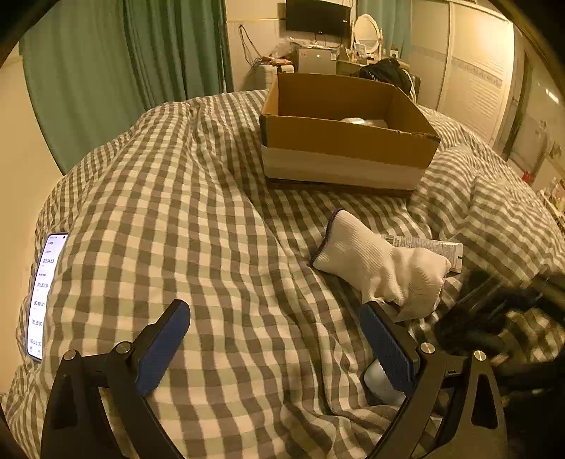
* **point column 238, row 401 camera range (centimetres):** 9.6
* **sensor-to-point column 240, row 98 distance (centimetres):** 43.2
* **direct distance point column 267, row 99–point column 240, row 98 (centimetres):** 27.5
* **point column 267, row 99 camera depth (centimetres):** 22.4
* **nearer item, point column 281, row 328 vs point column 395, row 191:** point column 281, row 328
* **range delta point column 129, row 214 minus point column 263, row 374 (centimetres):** 2.2
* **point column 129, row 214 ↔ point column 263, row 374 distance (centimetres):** 14.9
